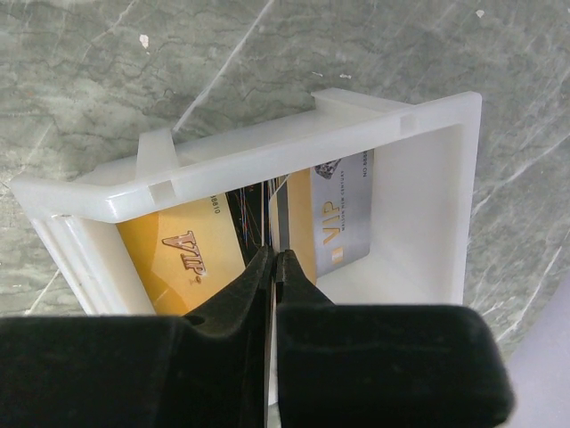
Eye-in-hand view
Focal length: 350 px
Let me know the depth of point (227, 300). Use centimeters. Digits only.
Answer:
9.0
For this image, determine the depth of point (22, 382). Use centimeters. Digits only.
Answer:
3.0
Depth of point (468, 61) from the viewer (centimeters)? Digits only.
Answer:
21.9
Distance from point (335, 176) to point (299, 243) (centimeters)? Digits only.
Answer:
4.5
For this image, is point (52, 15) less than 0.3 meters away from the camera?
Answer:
yep
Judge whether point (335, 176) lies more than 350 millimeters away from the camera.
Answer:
nope
